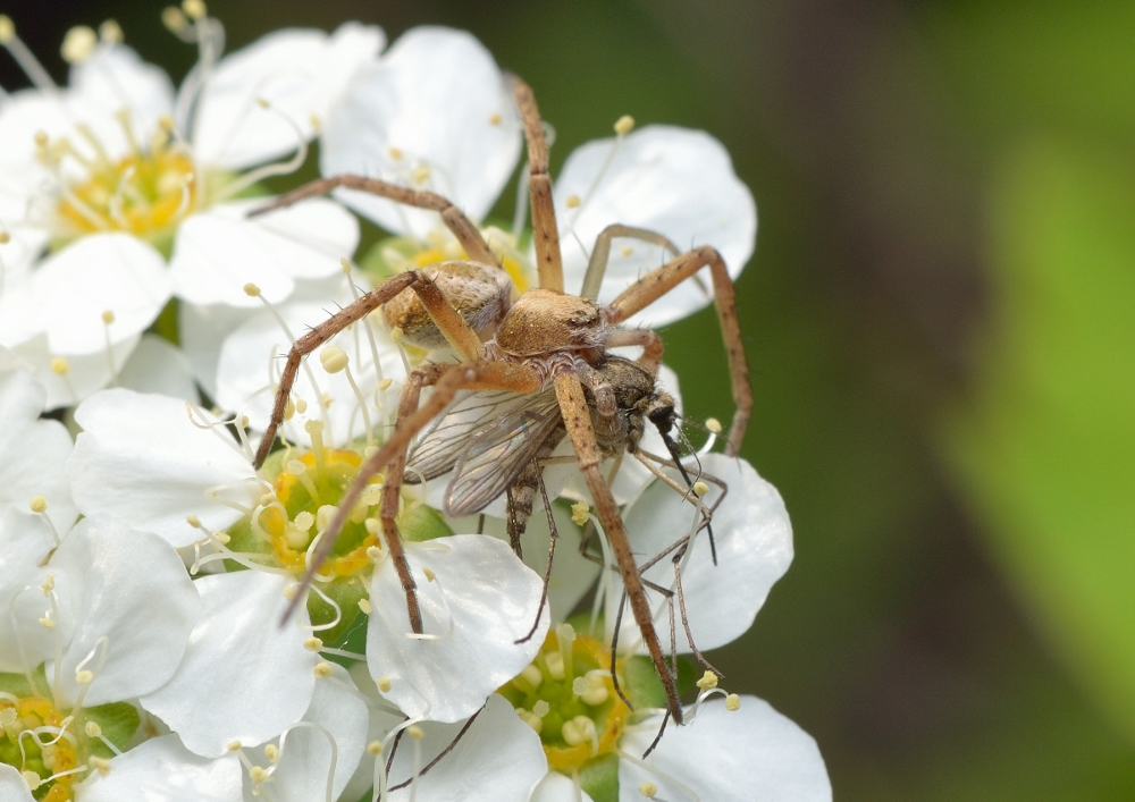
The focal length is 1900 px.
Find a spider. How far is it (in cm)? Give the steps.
Location: (513, 349)
Edges: (295, 191), (731, 454)
Span in the image = √((731 - 295)² + (454 - 191)²) = 509 px
Actual span ≈ 1.1 cm
Depth = focal length · actual span / span in the image = 1900 · 1.1 / 509 = 4.1 cm
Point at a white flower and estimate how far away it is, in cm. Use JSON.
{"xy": [402, 661], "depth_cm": 3.8}
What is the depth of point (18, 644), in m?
0.04
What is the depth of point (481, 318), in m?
0.04
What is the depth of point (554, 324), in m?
0.04
